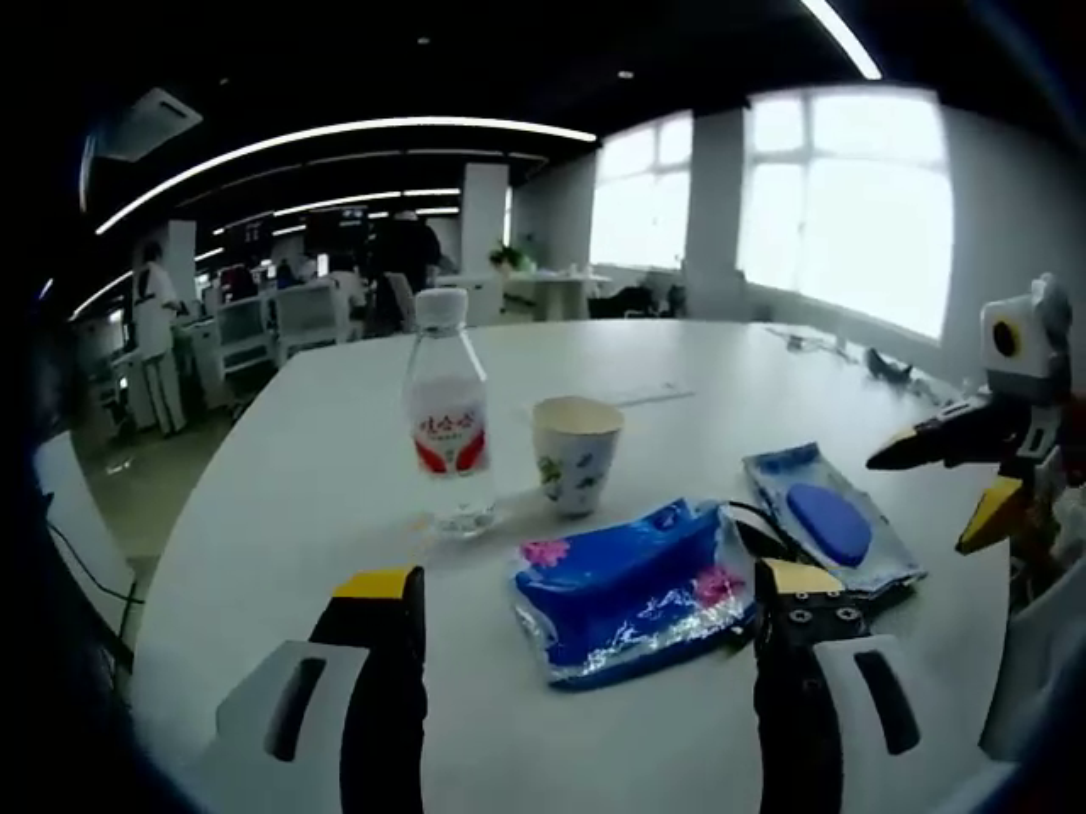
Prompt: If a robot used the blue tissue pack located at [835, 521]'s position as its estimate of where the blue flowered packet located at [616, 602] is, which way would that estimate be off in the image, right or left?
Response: Right.

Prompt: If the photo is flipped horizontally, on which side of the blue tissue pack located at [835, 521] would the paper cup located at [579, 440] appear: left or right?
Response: Right.

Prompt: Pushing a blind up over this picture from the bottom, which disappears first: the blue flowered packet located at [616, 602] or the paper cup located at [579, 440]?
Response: The blue flowered packet.

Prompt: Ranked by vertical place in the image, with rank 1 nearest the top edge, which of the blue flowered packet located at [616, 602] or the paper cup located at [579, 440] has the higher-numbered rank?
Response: The blue flowered packet.

